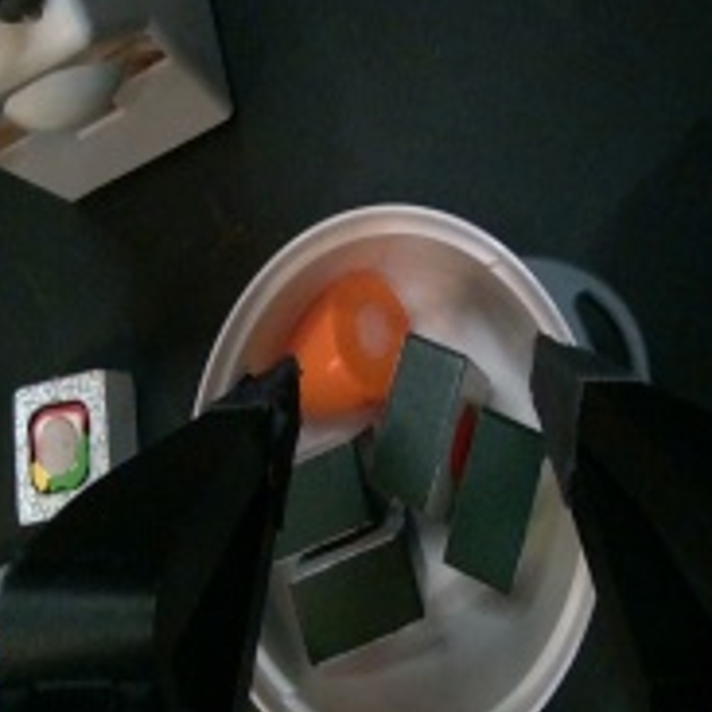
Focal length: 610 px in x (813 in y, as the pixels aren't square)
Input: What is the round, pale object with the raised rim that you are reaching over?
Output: It is a white round container, like a bucket or tub.
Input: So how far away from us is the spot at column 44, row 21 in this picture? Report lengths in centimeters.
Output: 13.5 cm
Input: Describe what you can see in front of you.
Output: My two dark gripper fingers are over a white round container holding an orange item and several dark green blocks. To the left on the dark surface is a small speckled box with a colourful label, and a pale box-like object sits in the upper left corner.
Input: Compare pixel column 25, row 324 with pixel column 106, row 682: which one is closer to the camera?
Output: pixel column 106, row 682
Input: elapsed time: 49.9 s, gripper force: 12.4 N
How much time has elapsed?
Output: 49.9 s
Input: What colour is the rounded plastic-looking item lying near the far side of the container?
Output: It is orange.
